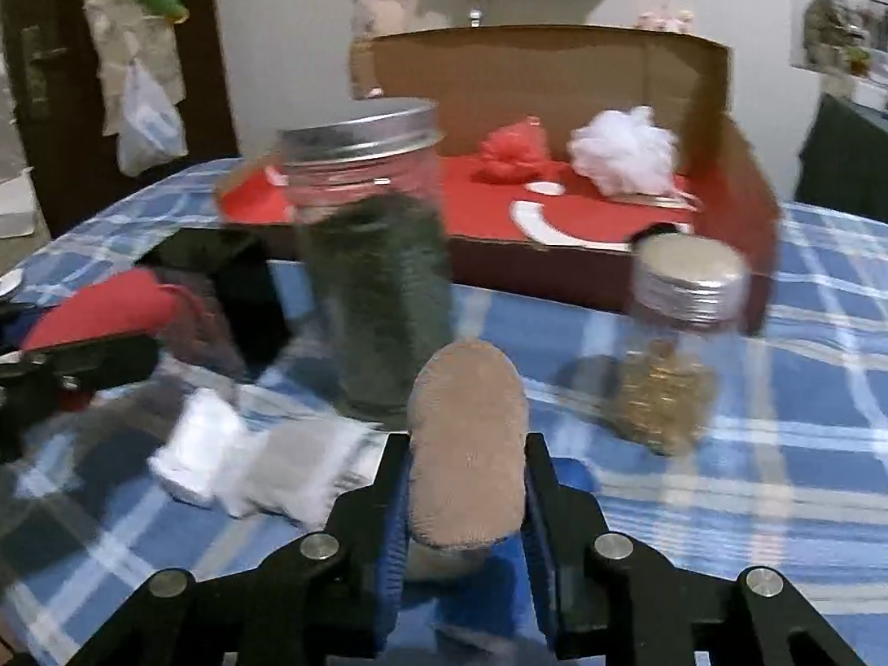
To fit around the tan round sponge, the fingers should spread 2cm.
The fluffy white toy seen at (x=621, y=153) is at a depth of 37cm.
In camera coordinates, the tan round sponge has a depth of 11cm.
